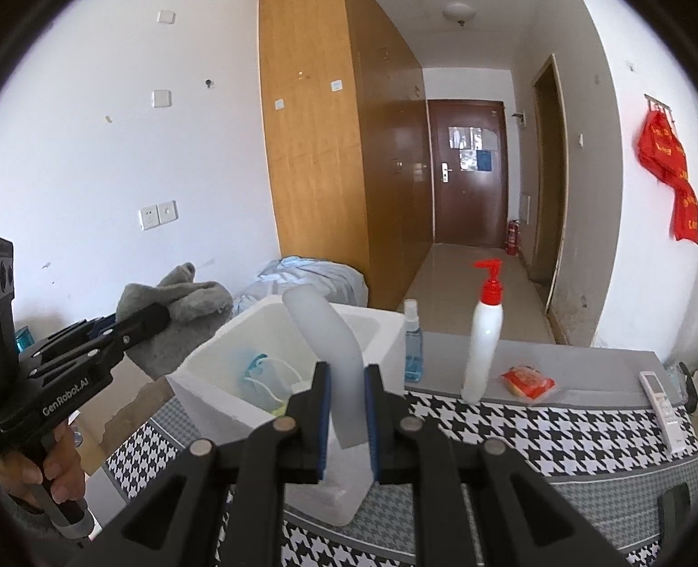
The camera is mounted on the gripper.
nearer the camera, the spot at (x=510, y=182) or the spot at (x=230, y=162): The spot at (x=230, y=162)
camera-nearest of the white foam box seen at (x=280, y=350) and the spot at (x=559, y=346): The white foam box seen at (x=280, y=350)
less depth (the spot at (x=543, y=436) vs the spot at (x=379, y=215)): The spot at (x=543, y=436)
